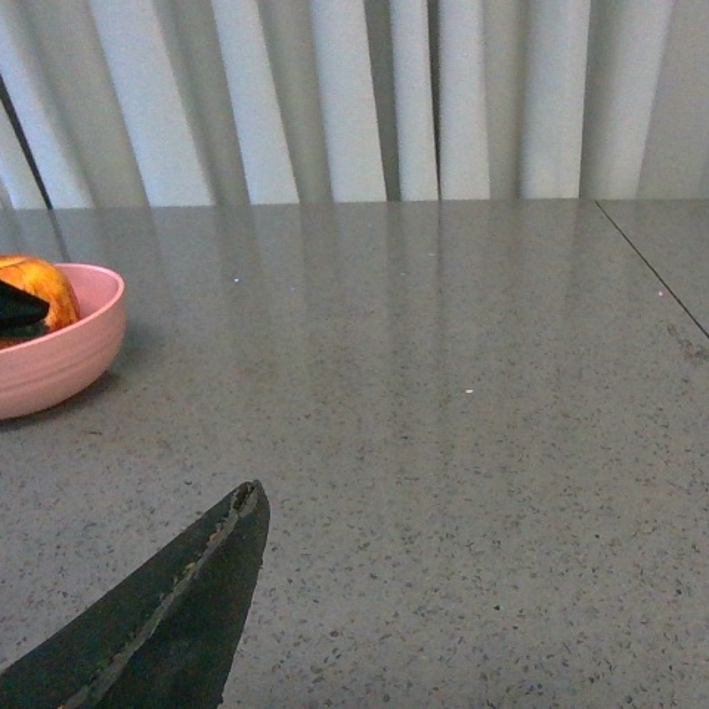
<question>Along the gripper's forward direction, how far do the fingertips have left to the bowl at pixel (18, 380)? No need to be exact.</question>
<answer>168 mm forward.</answer>
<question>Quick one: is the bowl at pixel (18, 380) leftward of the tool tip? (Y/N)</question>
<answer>Y</answer>
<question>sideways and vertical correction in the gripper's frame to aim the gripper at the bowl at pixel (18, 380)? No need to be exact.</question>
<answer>218 mm left, 83 mm down.</answer>
